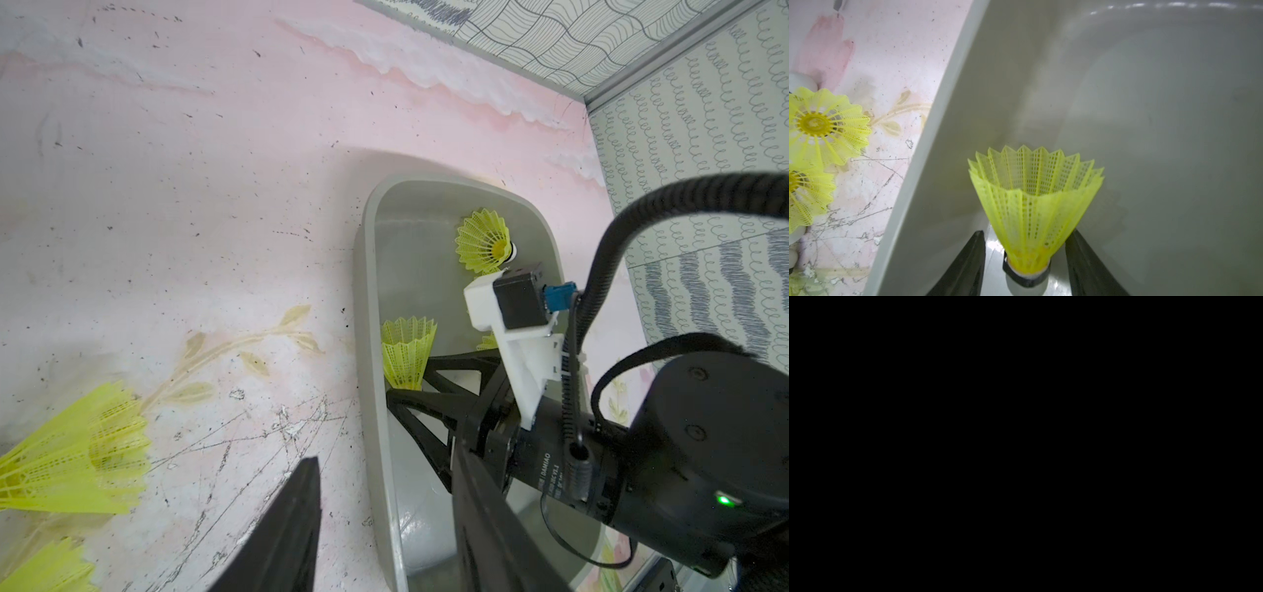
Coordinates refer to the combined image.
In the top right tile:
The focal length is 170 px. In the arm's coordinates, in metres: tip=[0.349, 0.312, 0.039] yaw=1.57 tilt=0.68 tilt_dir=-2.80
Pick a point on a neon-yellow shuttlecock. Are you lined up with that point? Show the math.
Neon-yellow shuttlecock: at (1032, 205)
Spot straight below the gripper: (1025, 238)
Gap right in the image: about 0.012 m
Gap up in the image: about 0.022 m
Image right, in the arm's axes = (cos(yaw), sin(yaw)) = (cos(1.57), sin(1.57)) = (0.001, 1.000)
Image up, in the arm's axes = (-sin(yaw), cos(yaw)) = (-1.000, 0.001)
Move = gap right * image right + gap up * image up = 0.012 * (0.001, 1.000) + 0.022 * (-1.000, 0.001) = (-0.022, 0.012) m
Target = tip + move = (0.349, 0.312) + (-0.022, 0.012) = (0.327, 0.324) m
Length of the move = sqrt((-0.022)^2 + 0.012^2) = 0.025 m
Lined up (within 0.02 m)? 0.025 >= 0.02, so no
